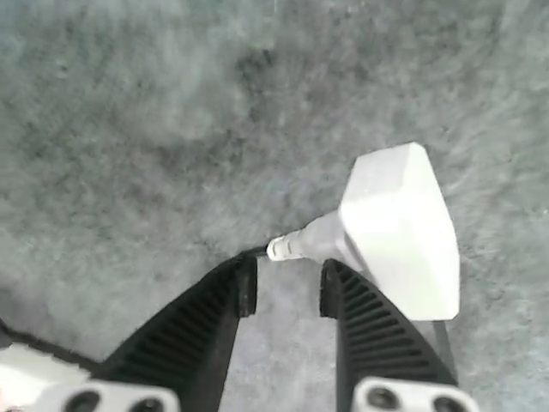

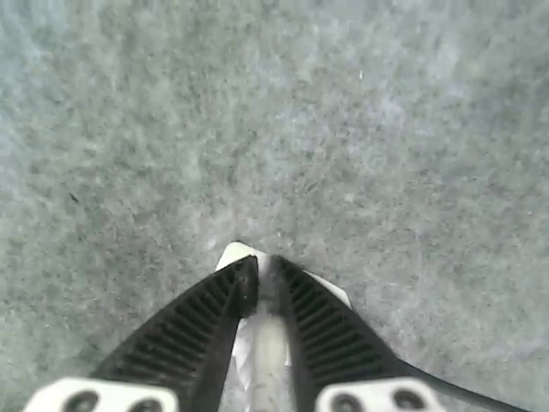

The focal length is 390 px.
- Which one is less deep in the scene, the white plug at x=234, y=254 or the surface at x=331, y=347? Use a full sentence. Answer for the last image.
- Of the white plug at x=234, y=254 and the surface at x=331, y=347, nearest the camera position is the surface at x=331, y=347.
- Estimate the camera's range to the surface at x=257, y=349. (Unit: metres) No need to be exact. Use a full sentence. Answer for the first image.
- The camera sees the surface at x=257, y=349 at a depth of 0.18 m.
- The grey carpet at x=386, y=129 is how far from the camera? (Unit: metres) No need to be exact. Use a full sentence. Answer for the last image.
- The image puts the grey carpet at x=386, y=129 at a depth of 0.11 m.
